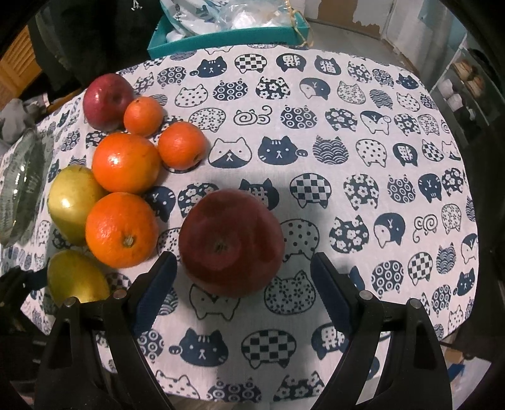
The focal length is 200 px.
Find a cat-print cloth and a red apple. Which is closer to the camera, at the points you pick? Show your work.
Cat-print cloth: pixel (342, 144), depth ≈ 18.2 cm
Red apple: pixel (230, 238), depth ≈ 10.4 cm
Depths: 10.4 < 18.2
Answer: red apple
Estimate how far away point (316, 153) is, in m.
0.18
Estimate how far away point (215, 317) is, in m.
0.13
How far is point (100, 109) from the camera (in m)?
0.15
